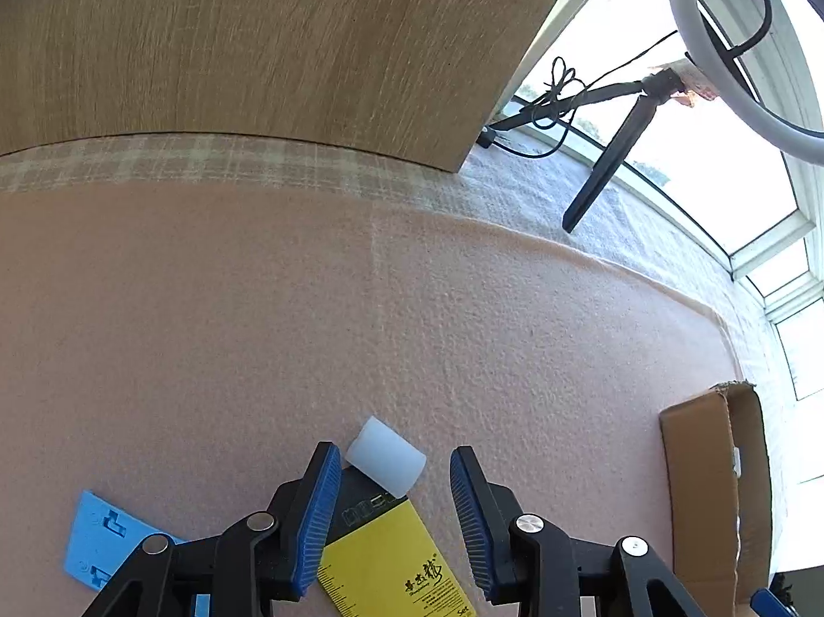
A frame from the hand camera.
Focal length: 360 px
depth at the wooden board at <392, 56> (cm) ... 16.0
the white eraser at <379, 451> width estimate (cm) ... 2.1
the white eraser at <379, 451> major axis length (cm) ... 3.0
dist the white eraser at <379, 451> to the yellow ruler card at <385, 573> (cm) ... 5.2
